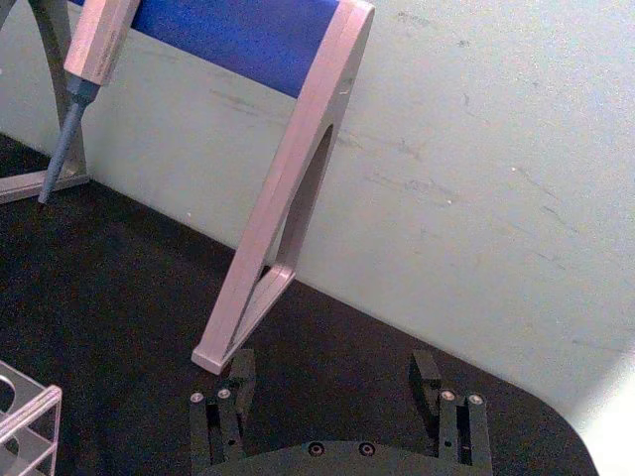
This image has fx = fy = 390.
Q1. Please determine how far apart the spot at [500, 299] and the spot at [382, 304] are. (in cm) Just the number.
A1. 12

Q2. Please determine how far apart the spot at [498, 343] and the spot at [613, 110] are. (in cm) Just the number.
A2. 25

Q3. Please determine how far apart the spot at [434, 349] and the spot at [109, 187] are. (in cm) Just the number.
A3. 43

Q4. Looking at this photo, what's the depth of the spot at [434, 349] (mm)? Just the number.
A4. 428

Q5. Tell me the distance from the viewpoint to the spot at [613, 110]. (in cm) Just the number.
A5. 32

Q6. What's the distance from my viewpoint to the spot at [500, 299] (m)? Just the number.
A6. 0.40

